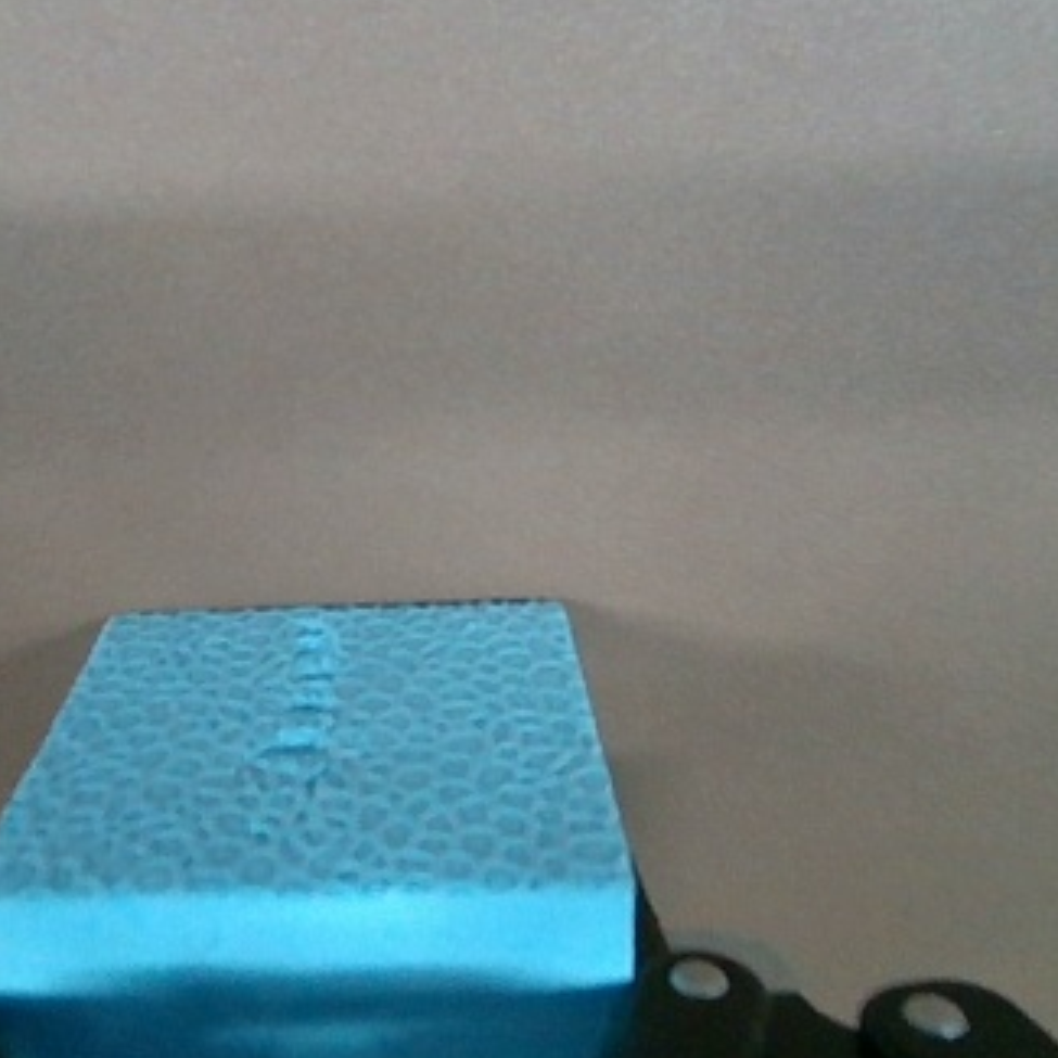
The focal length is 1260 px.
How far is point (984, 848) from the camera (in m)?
0.172
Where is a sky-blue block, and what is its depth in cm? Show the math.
Location: (343, 795)
Edge pixels: (9, 805), (611, 794)
Apparent size = √((611 - 9)² + (805 - 794)²) = 602 px
Physical size ≈ 5.6 cm
Distance = focal length × physical size / apparent size = 1260 × 5.6 / 602 = 11.7 cm
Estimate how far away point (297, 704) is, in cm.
13.5
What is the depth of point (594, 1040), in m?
0.106
